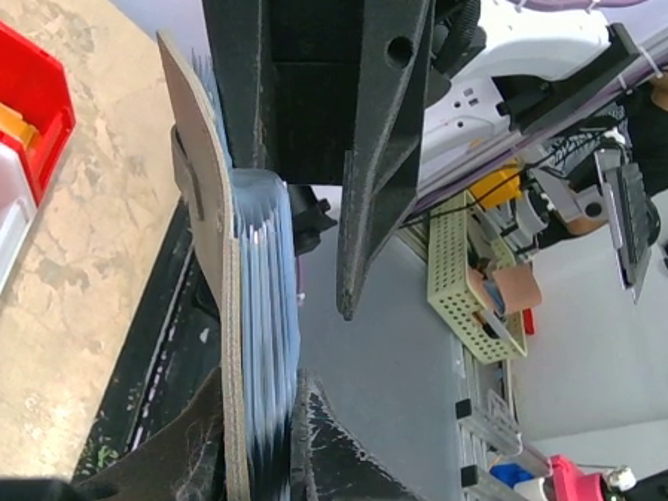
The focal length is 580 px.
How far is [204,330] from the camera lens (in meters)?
0.591

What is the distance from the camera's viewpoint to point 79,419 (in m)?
0.447

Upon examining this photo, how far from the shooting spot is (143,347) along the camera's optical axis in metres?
0.528

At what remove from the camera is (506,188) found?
3.896 ft

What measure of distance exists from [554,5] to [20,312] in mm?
468

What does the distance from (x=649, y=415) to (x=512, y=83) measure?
2.484 m

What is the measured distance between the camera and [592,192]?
0.896 metres

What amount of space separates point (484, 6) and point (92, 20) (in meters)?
0.505

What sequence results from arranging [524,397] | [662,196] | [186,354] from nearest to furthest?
1. [186,354]
2. [662,196]
3. [524,397]

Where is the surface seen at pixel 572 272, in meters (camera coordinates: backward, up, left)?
(-3.275, -0.128, -1.317)

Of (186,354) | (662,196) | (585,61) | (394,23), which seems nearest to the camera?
(394,23)

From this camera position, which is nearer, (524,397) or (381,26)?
(381,26)

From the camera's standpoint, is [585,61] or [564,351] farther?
[564,351]

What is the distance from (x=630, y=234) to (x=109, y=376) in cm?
61.5

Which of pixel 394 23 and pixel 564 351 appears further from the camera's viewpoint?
pixel 564 351

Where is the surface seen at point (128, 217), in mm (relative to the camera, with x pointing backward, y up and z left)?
(-587, 33, 212)

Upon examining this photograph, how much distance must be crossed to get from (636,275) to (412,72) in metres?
0.645

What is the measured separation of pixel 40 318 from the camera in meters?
0.460

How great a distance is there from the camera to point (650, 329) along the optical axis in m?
2.757

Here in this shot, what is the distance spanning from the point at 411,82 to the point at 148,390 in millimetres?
410

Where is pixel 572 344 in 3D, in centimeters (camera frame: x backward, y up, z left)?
(-301.5, -48.5, -122.2)

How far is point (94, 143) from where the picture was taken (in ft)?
1.960

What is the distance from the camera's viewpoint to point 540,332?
320.8cm
